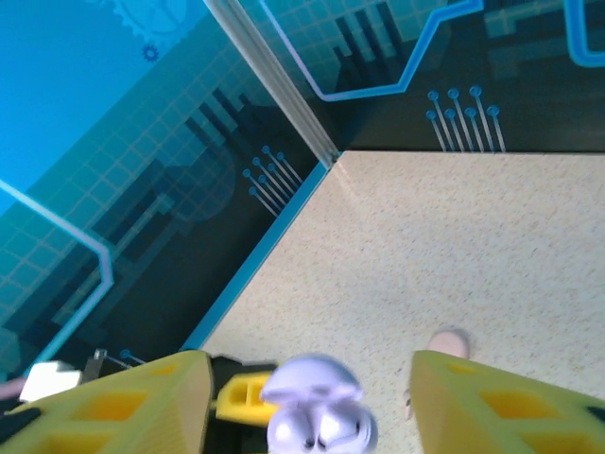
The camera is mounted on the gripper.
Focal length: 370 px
Please tell me how far I should go up or down in the end effector's frame to center on the lilac case near (317, 416). Give it in centimetres.
7.0 cm down
Determine if the end effector, advanced 6 cm along its pointing direction, would still be short of the lilac case near (317, 416).
no
